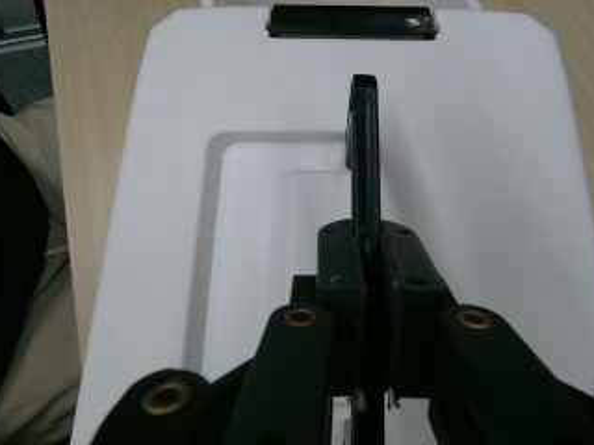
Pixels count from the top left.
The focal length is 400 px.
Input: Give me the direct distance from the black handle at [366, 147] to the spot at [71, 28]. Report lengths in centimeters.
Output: 46.5 cm
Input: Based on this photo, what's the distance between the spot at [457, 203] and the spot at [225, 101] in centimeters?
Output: 9.5 cm
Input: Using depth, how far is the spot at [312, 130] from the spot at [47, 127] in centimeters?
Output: 47.0 cm
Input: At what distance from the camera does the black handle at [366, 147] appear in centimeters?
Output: 9.5 cm
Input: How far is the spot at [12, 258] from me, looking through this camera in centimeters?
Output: 41.6 cm
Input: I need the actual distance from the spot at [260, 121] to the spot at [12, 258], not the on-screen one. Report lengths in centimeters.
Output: 38.3 cm
